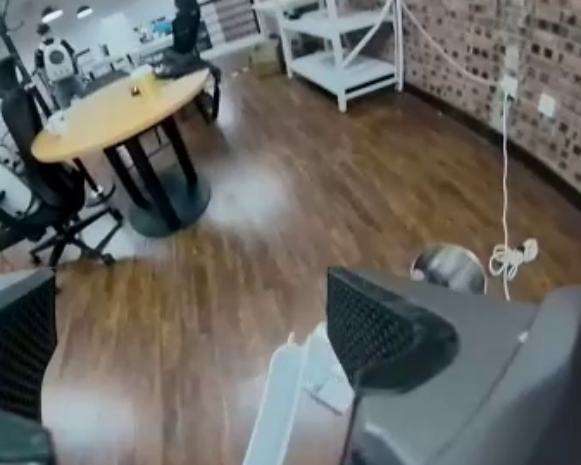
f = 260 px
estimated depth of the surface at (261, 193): 4.8 ft
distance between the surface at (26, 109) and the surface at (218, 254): 3.7 ft
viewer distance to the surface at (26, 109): 2.0 ft
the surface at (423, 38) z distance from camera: 5.0 ft
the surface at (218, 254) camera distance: 4.1 ft
